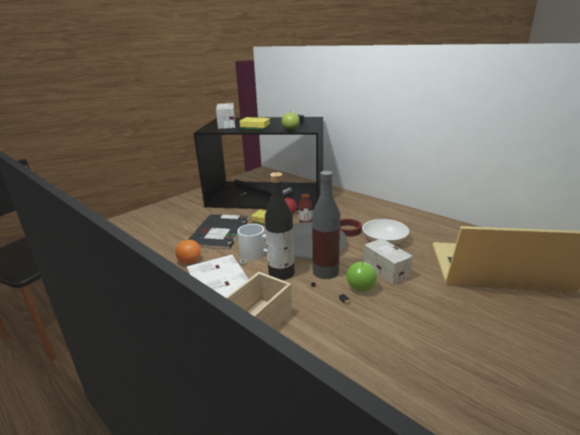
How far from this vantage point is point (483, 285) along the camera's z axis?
39.84 inches

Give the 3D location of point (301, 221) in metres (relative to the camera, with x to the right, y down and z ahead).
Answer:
(0.043, 0.014, 1.390)

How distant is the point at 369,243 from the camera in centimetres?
110.9

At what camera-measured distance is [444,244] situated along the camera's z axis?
120.2 cm

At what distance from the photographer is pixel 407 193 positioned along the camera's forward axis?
1482mm

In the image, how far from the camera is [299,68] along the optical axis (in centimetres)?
164.1

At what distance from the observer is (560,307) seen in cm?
93.7

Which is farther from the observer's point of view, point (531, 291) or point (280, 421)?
point (531, 291)

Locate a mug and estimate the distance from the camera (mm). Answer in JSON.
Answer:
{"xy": [251, 243], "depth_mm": 1152}

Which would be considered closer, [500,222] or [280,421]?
[280,421]

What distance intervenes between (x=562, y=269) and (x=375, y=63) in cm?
89.8

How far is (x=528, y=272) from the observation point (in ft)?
3.146

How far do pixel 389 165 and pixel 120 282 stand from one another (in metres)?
1.100

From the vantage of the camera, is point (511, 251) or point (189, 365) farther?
point (511, 251)

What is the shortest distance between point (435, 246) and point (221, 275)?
658mm

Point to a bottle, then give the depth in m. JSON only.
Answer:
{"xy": [279, 233], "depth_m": 1.014}

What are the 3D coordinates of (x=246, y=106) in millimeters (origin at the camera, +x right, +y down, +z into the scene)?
(-286, -726, 2503)

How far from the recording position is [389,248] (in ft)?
3.554

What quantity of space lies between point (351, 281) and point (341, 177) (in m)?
0.773
